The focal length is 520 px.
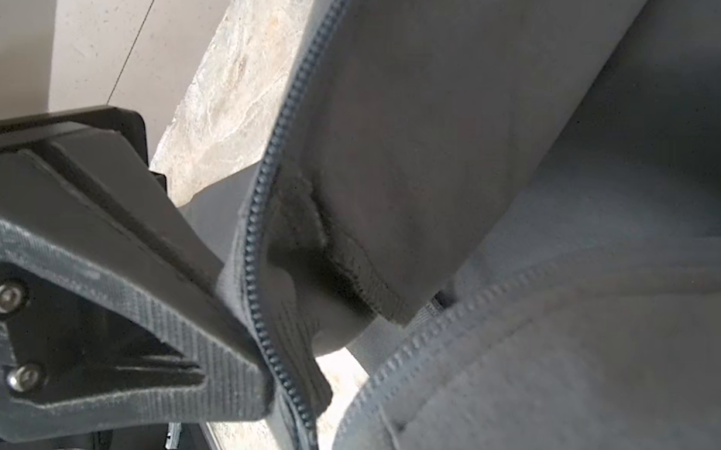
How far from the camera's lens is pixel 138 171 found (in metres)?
0.147

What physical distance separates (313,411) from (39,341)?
0.075 metres

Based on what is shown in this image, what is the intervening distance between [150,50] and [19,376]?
21.81 inches

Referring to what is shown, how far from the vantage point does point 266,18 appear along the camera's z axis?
0.517 metres

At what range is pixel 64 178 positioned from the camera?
0.136 m

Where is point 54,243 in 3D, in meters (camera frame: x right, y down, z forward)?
(-0.068, 0.004, 0.116)

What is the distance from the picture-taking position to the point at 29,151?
134mm

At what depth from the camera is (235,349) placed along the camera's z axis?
0.375 feet

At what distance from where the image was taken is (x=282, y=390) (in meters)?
0.116

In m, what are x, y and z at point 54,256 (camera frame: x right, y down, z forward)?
(-0.068, 0.007, 0.116)

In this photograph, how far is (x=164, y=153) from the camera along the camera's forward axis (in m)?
0.598

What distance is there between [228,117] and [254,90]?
1.62 inches

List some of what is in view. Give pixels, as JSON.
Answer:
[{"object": "zipper tape", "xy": [283, 154]}]

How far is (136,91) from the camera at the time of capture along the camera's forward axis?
0.629 m

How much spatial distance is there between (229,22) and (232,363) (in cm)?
51.4
